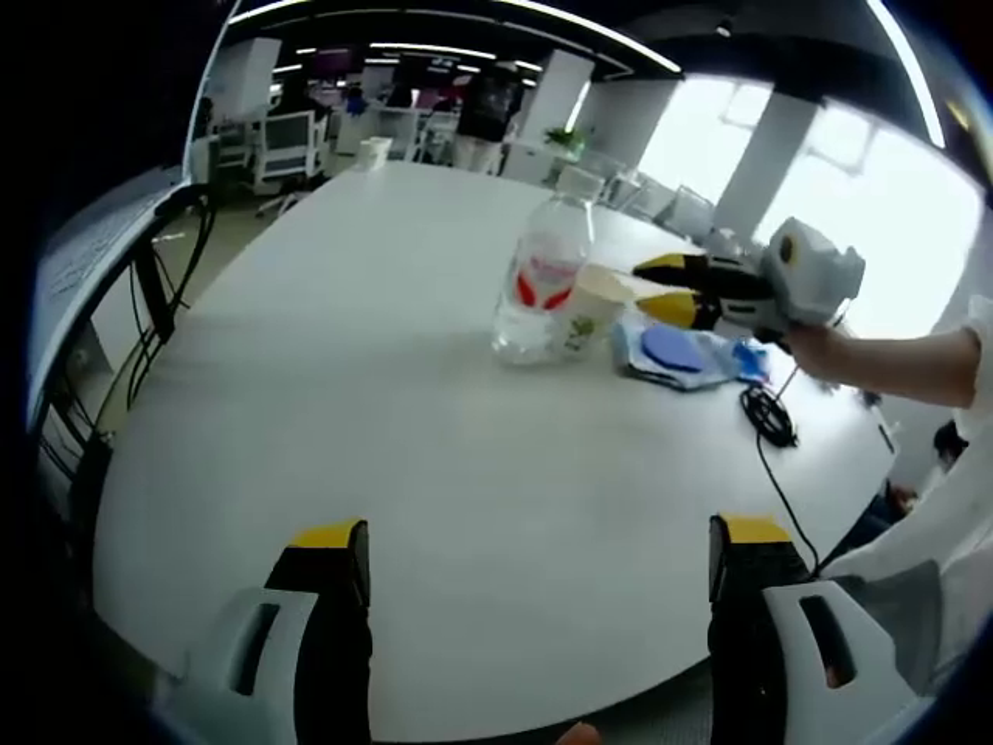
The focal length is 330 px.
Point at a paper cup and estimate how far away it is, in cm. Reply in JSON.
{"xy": [598, 298], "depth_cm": 28.5}
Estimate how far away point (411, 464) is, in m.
0.205
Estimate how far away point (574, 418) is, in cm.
28.1
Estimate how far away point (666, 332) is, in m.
0.428
